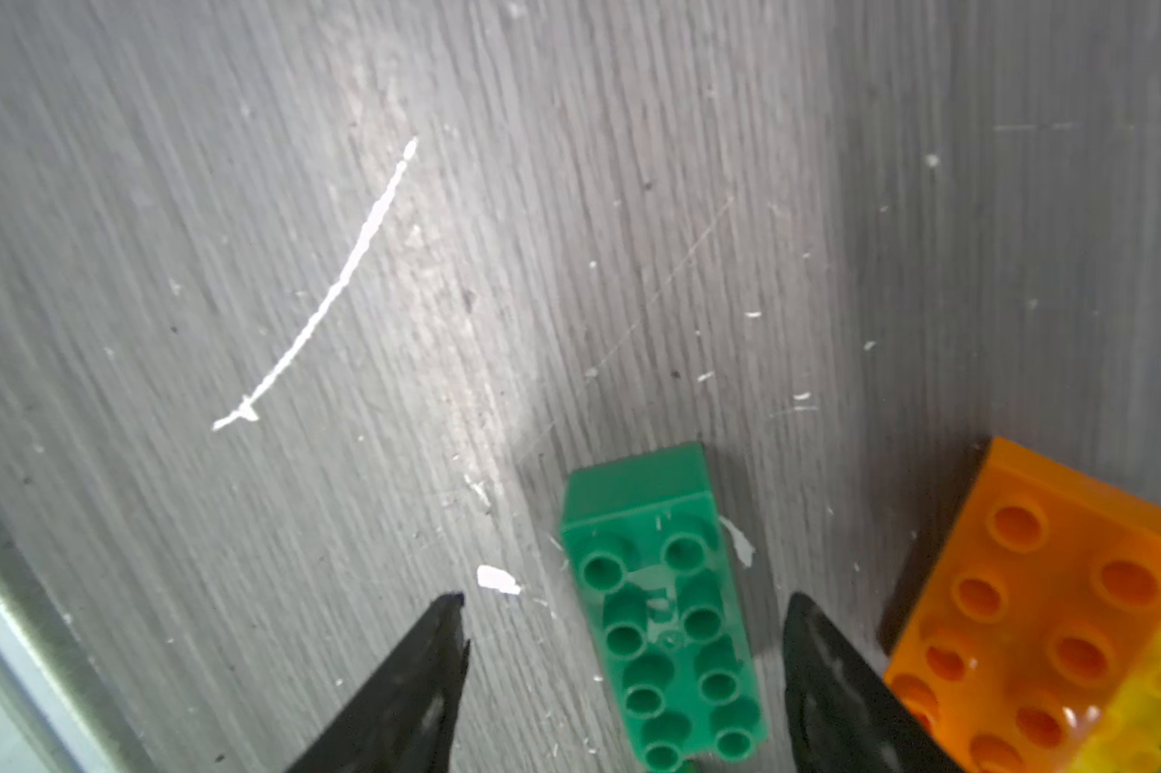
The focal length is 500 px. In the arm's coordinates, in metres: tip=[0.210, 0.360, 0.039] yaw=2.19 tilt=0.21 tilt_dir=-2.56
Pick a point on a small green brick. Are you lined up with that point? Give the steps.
Small green brick: at (644, 543)
Spot straight below the gripper: (634, 599)
Error right in the picture ≈ 0.002 m
Error up in the picture ≈ 0.011 m
Picture right, in the arm's axes = (cos(yaw), sin(yaw)) = (cos(2.19), sin(2.19)) = (-0.580, 0.814)
Picture up, in the arm's axes = (-sin(yaw), cos(yaw)) = (-0.814, -0.580)
Move = error right × picture right + error up × picture up = 0.002 × (-0.580, 0.814) + 0.011 × (-0.814, -0.580) = (-0.010, -0.005) m
Target = tip + move = (0.210, 0.360) + (-0.010, -0.005) = (0.200, 0.355) m
Length of the move = √((-0.010)² + (-0.005)²) = 0.011 m
Lined up (within 0.02 m)? 0.011 < 0.02, so yes
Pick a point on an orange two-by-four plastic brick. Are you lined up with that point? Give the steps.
Orange two-by-four plastic brick: at (1062, 574)
Spot straight below the gripper: (634, 599)
Error right in the picture ≈ 0.077 m
Error up in the picture ≈ 0.011 m
Picture right, in the arm's axes = (cos(yaw), sin(yaw)) = (cos(2.19), sin(2.19)) = (-0.580, 0.814)
Picture up, in the arm's axes = (-sin(yaw), cos(yaw)) = (-0.814, -0.580)
Move = error right × picture right + error up × picture up = 0.077 × (-0.580, 0.814) + 0.011 × (-0.814, -0.580) = (-0.054, 0.056) m
Target = tip + move = (0.210, 0.360) + (-0.054, 0.056) = (0.156, 0.416) m
Length of the move = √((-0.054)² + 0.056²) = 0.078 m
Lined up (within 0.02 m)? 0.078 ≥ 0.02, so no
